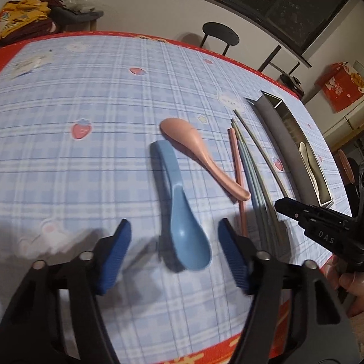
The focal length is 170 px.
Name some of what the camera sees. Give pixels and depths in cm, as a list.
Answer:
- counter [64,168]: 15.0 cm
- pink spoon [198,151]: 21.0 cm
- pink chopstick [236,165]: 23.8 cm
- blue spoon [179,207]: 16.9 cm

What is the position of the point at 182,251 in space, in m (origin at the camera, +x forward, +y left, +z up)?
(0.149, -0.001, -0.063)

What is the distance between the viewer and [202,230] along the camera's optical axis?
168 millimetres

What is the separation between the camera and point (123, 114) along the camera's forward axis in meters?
0.205

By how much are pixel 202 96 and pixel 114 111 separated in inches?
6.49

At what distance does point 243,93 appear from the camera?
36.0 cm

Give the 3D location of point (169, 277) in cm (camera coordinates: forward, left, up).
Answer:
(15.0, 1.2, -9.2)

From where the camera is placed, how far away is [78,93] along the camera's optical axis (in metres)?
0.191

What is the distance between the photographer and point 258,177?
252mm

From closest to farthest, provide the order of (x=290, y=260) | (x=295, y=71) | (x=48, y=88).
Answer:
(x=48, y=88) → (x=290, y=260) → (x=295, y=71)

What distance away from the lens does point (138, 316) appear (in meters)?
0.122

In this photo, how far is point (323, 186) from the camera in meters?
0.293

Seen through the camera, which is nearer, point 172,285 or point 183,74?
point 172,285

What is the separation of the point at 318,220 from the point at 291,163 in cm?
18.5

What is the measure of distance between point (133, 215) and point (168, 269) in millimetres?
63

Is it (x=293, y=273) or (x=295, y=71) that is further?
(x=295, y=71)

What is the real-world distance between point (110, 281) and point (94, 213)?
0.092 m

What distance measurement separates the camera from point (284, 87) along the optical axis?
23.24 inches
